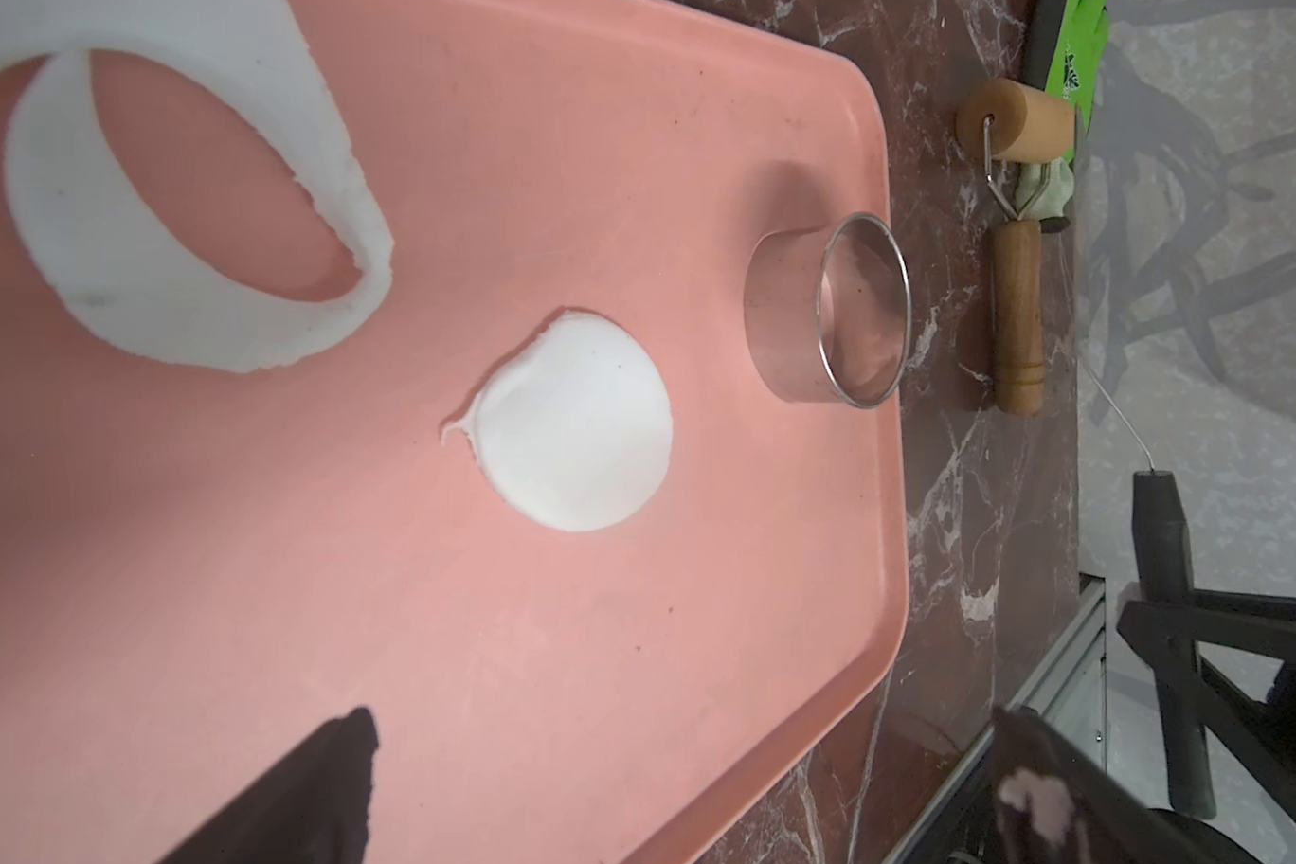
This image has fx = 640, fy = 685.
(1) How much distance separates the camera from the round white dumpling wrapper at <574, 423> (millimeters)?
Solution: 190 millimeters
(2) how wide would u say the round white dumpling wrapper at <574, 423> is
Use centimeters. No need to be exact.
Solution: 6 centimeters
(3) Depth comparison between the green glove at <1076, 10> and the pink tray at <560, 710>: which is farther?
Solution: the green glove
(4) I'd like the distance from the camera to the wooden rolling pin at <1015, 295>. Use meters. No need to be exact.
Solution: 0.40 meters
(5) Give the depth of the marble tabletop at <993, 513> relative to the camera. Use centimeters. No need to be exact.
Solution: 43 centimeters
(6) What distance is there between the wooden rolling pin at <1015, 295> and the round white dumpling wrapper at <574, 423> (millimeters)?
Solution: 330 millimeters
